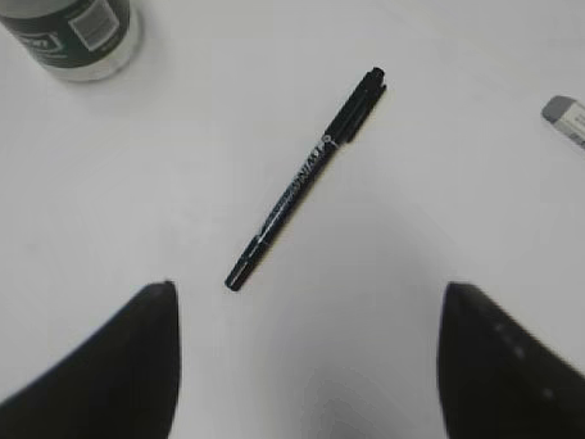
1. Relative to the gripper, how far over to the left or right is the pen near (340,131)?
Best guess: 0.8 in right.
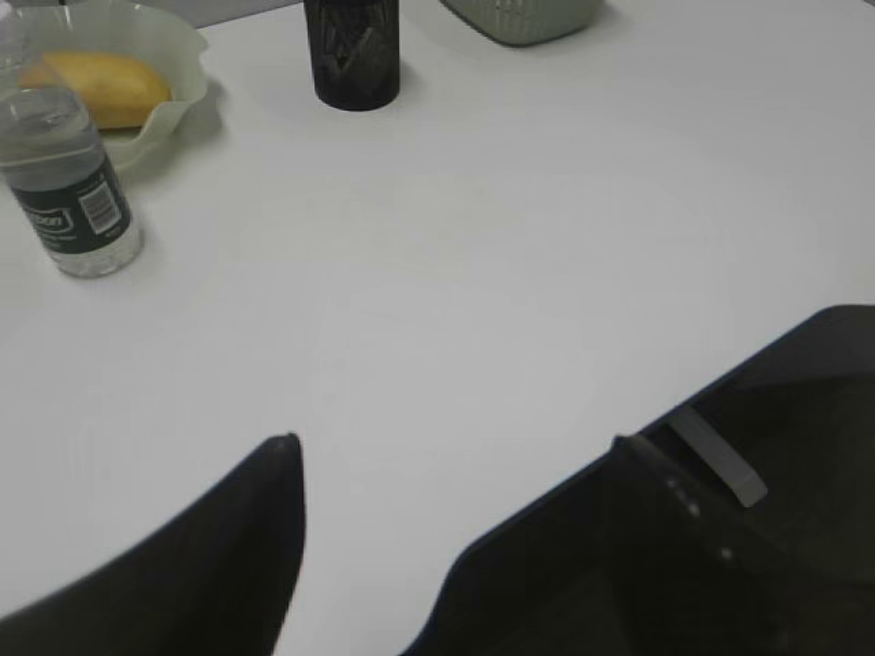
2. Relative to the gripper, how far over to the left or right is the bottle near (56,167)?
Best guess: 8.9 in left.
